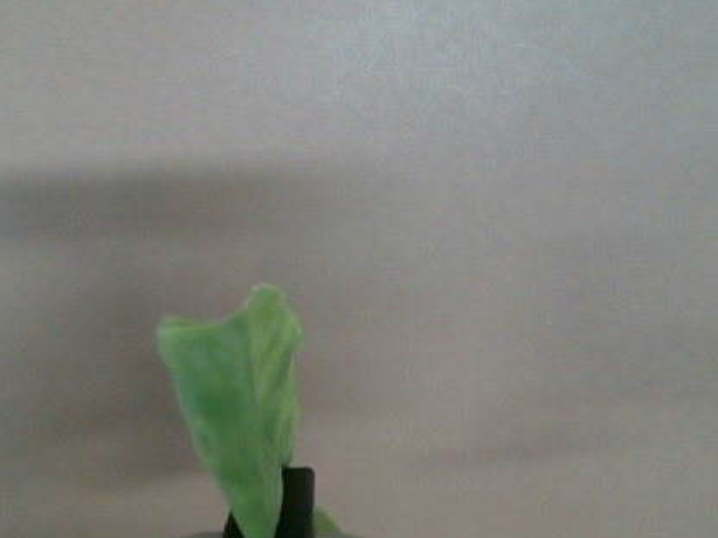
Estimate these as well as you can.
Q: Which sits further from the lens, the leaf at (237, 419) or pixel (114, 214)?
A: pixel (114, 214)
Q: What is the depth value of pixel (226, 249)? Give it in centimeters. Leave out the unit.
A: 28.1
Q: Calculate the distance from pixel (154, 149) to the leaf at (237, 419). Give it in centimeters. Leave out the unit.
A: 16.8
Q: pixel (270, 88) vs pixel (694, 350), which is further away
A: pixel (694, 350)
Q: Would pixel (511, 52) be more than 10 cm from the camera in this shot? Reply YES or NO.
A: YES
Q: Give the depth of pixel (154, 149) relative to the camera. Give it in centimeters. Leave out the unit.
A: 26.9
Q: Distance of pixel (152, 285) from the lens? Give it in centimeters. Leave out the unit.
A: 28.3
